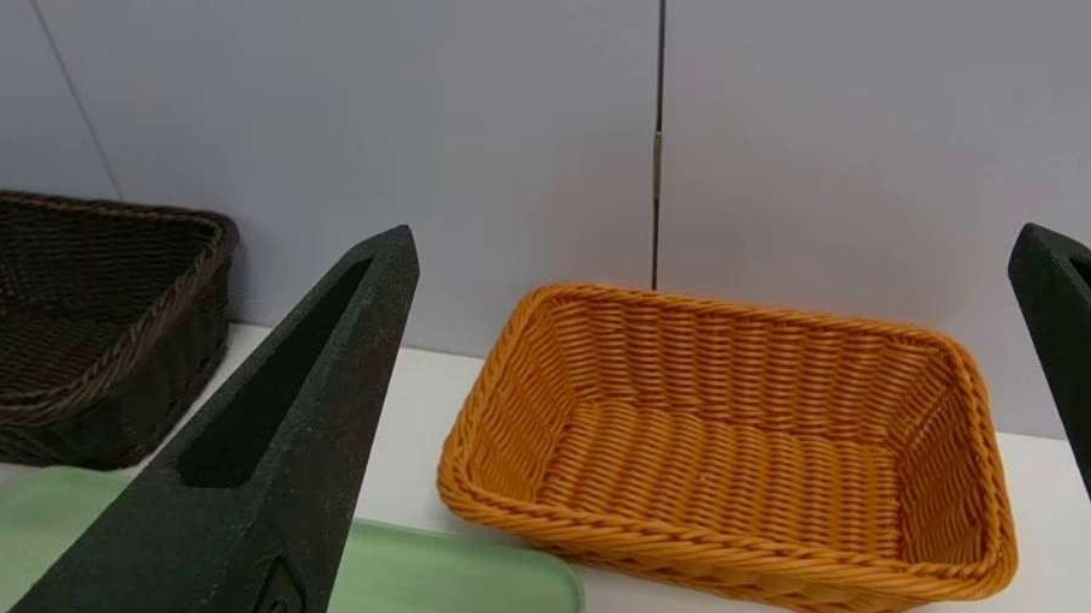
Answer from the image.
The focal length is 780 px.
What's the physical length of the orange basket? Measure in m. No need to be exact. About 0.30 metres
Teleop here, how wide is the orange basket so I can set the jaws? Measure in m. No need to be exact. About 0.18 metres
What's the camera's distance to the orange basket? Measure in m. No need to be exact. About 0.53 metres
